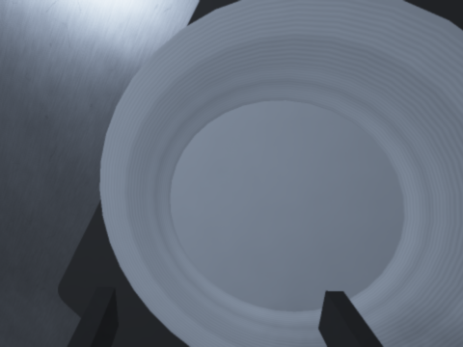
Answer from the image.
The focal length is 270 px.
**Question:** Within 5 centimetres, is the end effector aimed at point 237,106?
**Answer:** No.

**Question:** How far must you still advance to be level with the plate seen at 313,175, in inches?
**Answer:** Approximately 2.6 inches.

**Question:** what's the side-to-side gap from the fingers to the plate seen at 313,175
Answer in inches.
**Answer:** Right: 2.4 inches.

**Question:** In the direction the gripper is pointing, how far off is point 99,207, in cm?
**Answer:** Approximately 12.1 centimetres.

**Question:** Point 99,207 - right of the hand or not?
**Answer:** No.

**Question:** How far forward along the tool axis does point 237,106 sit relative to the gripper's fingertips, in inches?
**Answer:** Approximately 3.3 inches.

